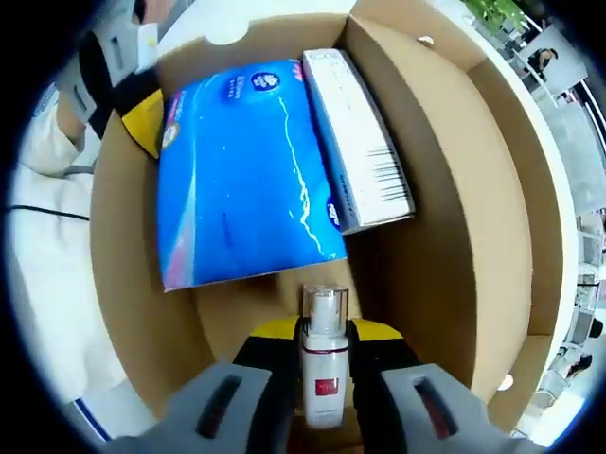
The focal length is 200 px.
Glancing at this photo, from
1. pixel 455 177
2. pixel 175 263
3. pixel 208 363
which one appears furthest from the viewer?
pixel 208 363

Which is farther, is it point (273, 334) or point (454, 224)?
point (273, 334)

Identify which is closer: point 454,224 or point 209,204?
point 454,224

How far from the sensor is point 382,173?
0.09 m

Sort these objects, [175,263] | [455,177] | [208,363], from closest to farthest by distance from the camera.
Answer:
[455,177]
[175,263]
[208,363]

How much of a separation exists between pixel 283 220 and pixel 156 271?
0.10 m

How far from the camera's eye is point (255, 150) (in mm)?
92

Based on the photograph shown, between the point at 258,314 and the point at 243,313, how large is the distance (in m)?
0.01

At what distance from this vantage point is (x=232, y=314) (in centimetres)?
13.0

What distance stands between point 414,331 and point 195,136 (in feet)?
0.57

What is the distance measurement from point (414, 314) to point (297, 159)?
110mm

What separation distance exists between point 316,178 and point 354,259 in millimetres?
71

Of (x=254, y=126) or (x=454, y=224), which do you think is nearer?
(x=454, y=224)

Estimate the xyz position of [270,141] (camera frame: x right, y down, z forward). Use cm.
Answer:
(-2.5, -4.6, 9.4)

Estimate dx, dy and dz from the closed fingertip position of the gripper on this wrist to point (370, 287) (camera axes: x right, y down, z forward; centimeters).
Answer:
(2.8, -1.3, 1.3)

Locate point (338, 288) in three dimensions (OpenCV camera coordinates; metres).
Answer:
(0.015, 0.041, 0.139)

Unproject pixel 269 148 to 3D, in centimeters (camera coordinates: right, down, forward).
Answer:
(-2.5, -4.2, 9.3)

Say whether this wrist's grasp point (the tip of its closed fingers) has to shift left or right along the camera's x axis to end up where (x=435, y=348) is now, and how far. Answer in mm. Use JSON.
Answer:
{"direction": "right", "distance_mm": 54}

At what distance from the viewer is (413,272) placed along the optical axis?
0.10 meters

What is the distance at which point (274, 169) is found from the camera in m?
0.09

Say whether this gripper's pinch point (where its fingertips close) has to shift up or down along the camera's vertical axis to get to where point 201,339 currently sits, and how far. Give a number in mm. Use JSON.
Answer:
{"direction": "down", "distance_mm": 31}

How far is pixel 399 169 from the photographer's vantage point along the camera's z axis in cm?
8.8

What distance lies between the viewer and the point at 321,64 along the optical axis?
92mm

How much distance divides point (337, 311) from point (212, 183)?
9.4 cm

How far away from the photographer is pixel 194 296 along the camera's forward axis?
0.13 metres

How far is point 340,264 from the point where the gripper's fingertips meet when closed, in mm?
34

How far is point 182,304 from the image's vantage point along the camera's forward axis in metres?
0.12
